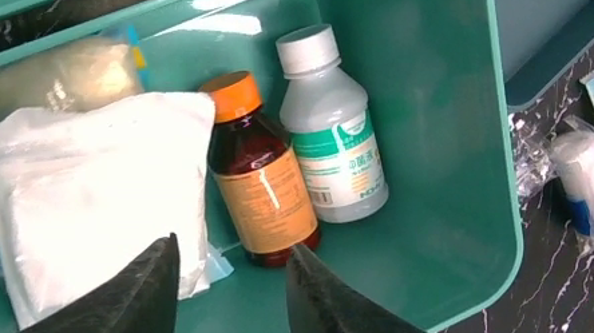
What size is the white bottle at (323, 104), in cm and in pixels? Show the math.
Actual size ≈ 10.1 cm
Edges: (296, 32), (364, 215)
Size in the image = √((364 - 296)² + (215 - 32)²) = 195 px
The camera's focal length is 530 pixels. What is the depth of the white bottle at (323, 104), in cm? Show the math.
Depth = focal length · actual size / size in the image = 530 · 10.1 / 195 = 27.5 cm
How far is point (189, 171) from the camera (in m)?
0.227
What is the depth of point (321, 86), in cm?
25.7
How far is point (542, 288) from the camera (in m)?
0.405
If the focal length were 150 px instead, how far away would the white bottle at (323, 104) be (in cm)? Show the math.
Depth = focal length · actual size / size in the image = 150 · 10.1 / 195 = 7.8 cm
